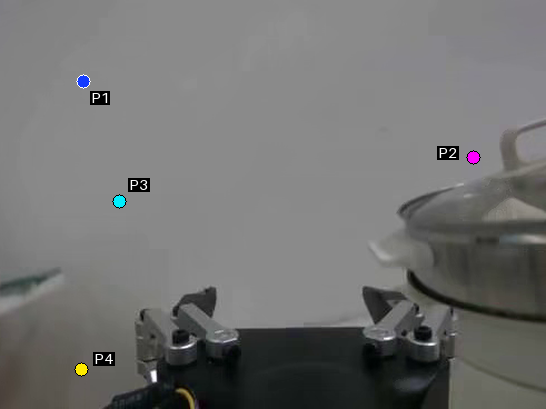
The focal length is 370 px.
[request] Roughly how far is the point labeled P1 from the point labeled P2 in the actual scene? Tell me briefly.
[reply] Somewhere around 71.7 centimeters.
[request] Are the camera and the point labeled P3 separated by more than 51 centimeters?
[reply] Yes.
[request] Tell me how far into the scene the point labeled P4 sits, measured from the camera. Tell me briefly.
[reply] Roughly 71.0 centimeters.
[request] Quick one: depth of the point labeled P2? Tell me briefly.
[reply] I'd say 65.0 centimeters.
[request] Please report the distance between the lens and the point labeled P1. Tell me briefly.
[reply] About 66.9 centimeters from the camera.
